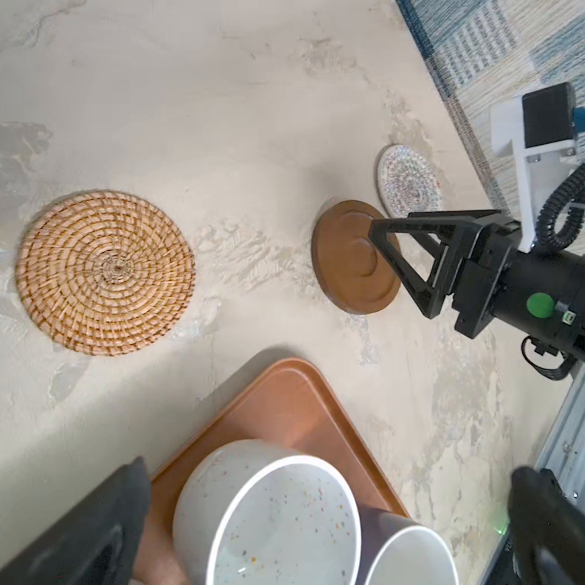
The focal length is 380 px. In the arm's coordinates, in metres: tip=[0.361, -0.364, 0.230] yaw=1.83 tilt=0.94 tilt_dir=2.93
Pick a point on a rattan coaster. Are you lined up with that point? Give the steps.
Rattan coaster: at (105, 273)
Going straight down, the gripper lands at: (159, 442)
Offset right in the image: about -0.050 m
Offset up in the image: about 0.102 m
Image right, in the arm's axes = (cos(yaw), sin(yaw)) = (cos(1.83), sin(1.83)) = (-0.256, 0.967)
Image up, in the arm's axes = (-sin(yaw), cos(yaw)) = (-0.967, -0.256)
Move = offset right * image right + offset up * image up = -0.050 * (-0.256, 0.967) + 0.102 * (-0.967, -0.256) = (-0.086, -0.074) m
Target = tip + move = (0.361, -0.364) + (-0.086, -0.074) = (0.275, -0.438) m
Length of the move = sqrt((-0.086)^2 + (-0.074)^2) = 0.113 m
Lined up (within 0.02 m)? 0.113 >= 0.02, so no
